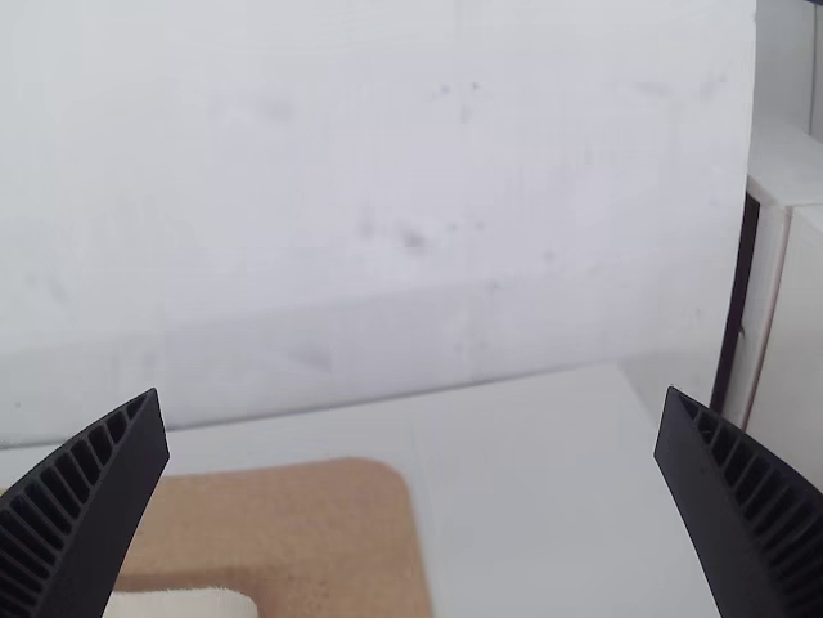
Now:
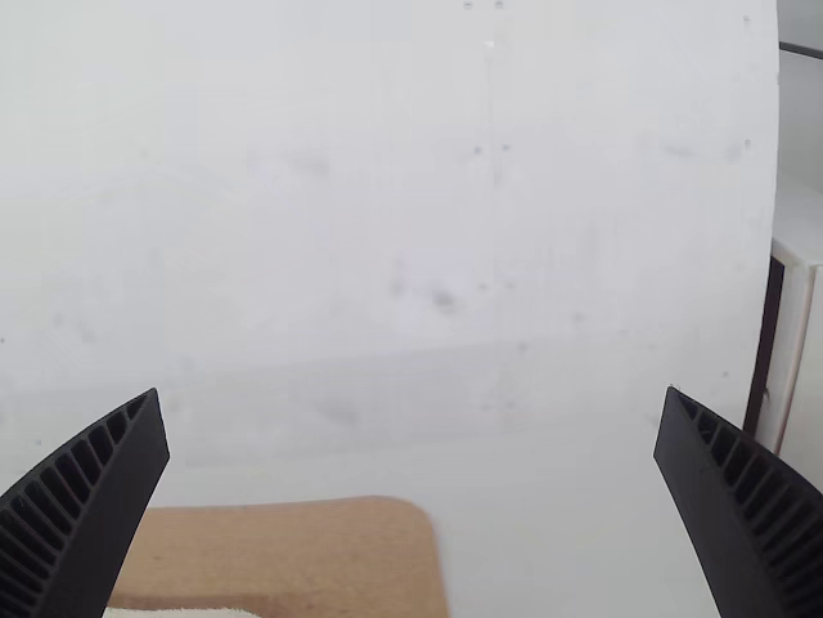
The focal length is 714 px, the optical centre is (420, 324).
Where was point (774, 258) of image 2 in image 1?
[750, 195]
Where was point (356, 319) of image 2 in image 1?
[326, 264]
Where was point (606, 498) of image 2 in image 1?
[581, 457]
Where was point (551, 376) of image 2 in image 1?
[522, 314]
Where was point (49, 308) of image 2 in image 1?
[19, 269]
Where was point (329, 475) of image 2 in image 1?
[304, 436]
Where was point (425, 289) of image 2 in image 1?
[393, 231]
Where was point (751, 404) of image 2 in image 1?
[726, 343]
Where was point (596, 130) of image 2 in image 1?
[566, 71]
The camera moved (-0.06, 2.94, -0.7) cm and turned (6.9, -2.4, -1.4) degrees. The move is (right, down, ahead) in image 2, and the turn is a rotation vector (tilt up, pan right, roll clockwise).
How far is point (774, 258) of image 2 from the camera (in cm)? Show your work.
Same point in image 1: (750, 195)
Lens distortion: too large to triangulate
Depth by eye ≈ 82.4 cm
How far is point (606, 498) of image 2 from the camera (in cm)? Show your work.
Same point in image 1: (581, 457)
Lens distortion: too large to triangulate
Depth by eye ≈ 44.4 cm
